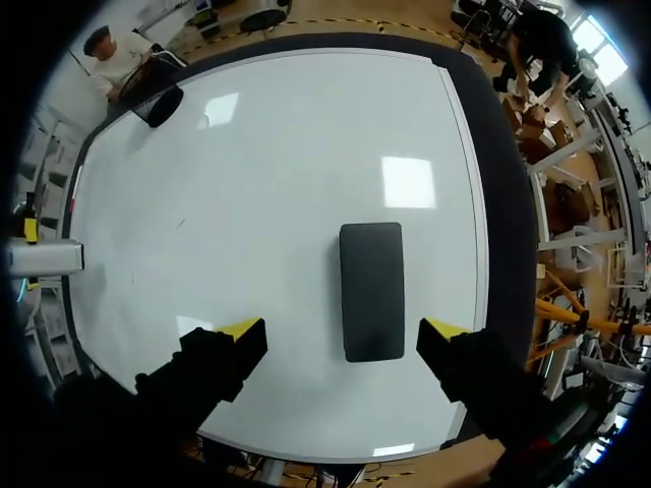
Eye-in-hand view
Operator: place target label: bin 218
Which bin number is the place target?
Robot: Bin 218
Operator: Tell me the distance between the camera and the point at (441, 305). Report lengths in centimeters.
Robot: 19.0 cm.
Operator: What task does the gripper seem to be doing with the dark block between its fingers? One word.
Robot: Grasping
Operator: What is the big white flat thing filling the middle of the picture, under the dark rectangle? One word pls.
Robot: Whiteboard
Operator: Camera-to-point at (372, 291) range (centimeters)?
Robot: 15.3 cm.
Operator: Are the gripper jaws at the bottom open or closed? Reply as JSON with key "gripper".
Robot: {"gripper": "open"}
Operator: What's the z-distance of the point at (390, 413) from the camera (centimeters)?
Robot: 18.0 cm.
